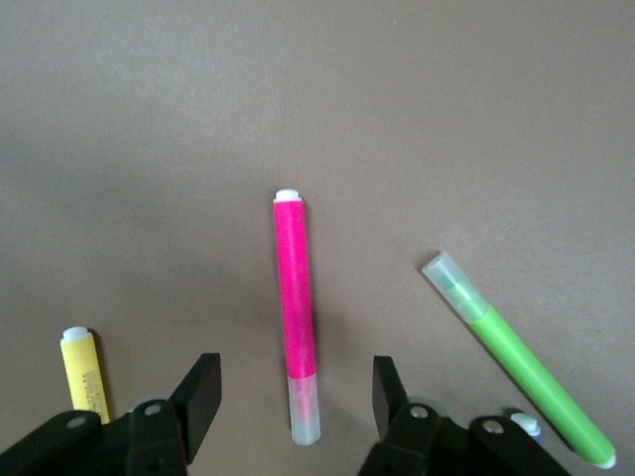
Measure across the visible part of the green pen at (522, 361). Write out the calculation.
True size ~ 1.6 cm
Edge pixels: (508, 375), (533, 353)
Size in the image = sqrt((533 - 508)**2 + (375 - 353)**2) = 33 px
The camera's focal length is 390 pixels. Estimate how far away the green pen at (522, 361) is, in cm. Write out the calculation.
Depth = focal length * true size / size in the image = 390 * 1.6 / 33 = 18.9 cm
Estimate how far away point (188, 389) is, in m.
0.13
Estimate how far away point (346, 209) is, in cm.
20.3
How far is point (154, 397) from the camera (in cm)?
21.5
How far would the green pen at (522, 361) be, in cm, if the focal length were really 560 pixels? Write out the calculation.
Depth = focal length * true size / size in the image = 560 * 1.6 / 33 = 27.2 cm
